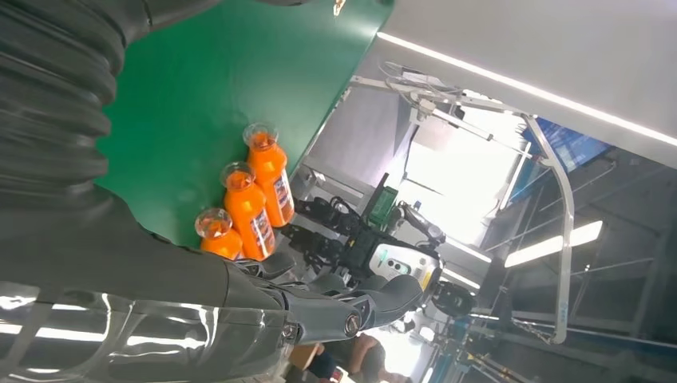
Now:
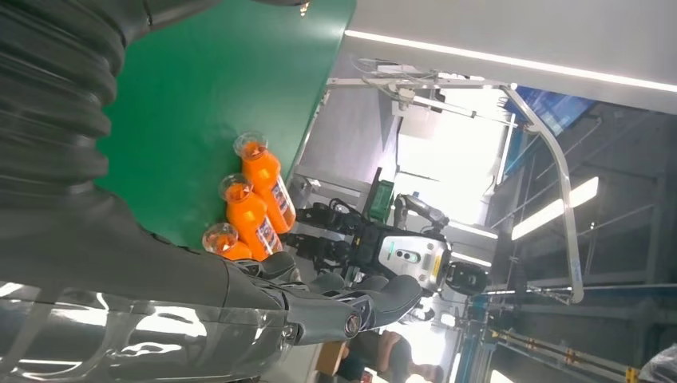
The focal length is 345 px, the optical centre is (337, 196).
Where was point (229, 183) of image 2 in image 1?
[232, 170]
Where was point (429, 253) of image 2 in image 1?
[421, 268]
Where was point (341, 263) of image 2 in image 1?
[331, 262]
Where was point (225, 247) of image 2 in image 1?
[217, 234]
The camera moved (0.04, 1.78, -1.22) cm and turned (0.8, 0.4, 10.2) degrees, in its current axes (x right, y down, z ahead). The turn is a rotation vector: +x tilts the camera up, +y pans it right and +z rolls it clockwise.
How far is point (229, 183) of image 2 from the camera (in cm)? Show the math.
Same point in image 1: (232, 170)
Lens distortion: small
Corrected for the turn = (232, 170) rotated by (-0.8, -0.4, -10.2) degrees = (227, 194)
Parallax in y = 194 - 183 = 11 px
Pixels from centre = 194 - 196 = -2 px
Depth = (focal length * move down - pixels from centre * move ahead) / parallax = (345 * 1.78 - (-2) * (-1.22)) / 11 = (614.1 - 2.44) / 11 = 611.66 / 11 = 55.6 cm
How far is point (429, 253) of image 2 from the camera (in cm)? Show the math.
Same point in image 1: (421, 268)
Lens distortion: small
Corrected for the turn = (421, 268) rotated by (-0.8, -0.4, -10.2) degrees = (431, 257)
Parallax in y = 257 - 253 = 4 px, too small to triangulate
Estimated depth ≈ 180.1 cm
